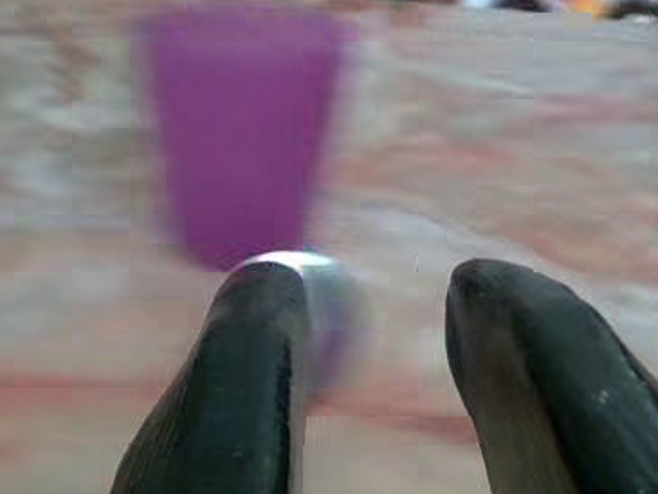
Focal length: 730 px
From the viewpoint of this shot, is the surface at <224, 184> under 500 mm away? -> Yes.
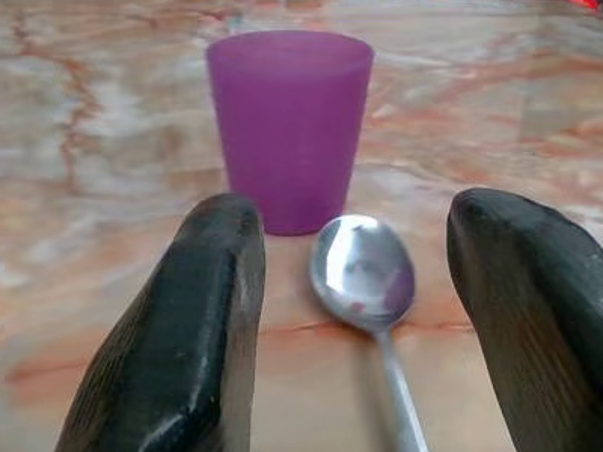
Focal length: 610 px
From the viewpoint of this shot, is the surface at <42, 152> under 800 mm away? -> Yes.
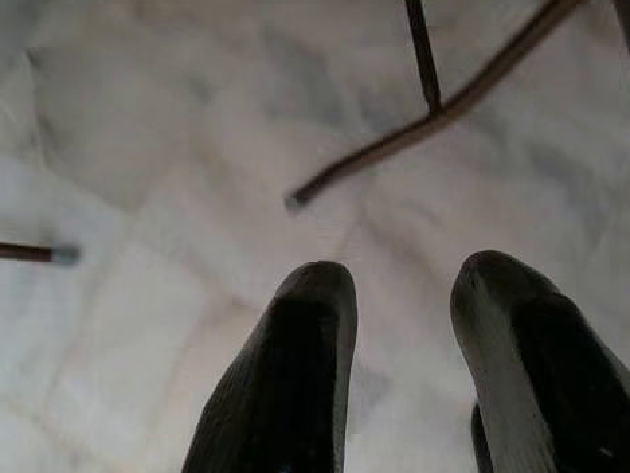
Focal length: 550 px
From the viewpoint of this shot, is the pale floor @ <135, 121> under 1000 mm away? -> Yes.
